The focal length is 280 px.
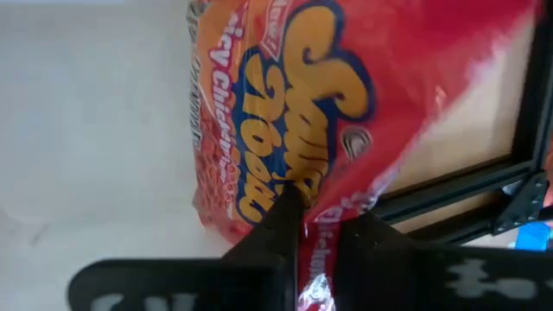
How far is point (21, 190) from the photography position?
17.0 cm

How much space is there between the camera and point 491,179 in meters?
0.261

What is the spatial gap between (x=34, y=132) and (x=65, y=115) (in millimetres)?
20

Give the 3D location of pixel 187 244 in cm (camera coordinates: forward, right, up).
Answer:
(21.3, -6.7, -6.9)

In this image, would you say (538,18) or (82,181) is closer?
(82,181)

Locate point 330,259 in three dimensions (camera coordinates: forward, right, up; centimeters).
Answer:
(8.1, 1.6, -3.0)

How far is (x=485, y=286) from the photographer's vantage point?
35mm

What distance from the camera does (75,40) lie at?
154 millimetres

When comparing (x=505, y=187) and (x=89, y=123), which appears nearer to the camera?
(x=89, y=123)

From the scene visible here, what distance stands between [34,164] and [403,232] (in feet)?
0.950

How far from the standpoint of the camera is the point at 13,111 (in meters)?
0.156

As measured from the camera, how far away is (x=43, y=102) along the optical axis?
0.159m

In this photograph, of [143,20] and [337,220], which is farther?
[143,20]

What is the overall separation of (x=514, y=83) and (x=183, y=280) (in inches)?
12.98

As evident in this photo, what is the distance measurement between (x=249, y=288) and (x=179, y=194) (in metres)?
0.176

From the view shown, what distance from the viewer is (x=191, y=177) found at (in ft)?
0.647

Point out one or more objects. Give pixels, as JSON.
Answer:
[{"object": "red-orange noodle packet", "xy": [285, 103]}]

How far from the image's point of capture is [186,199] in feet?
0.662
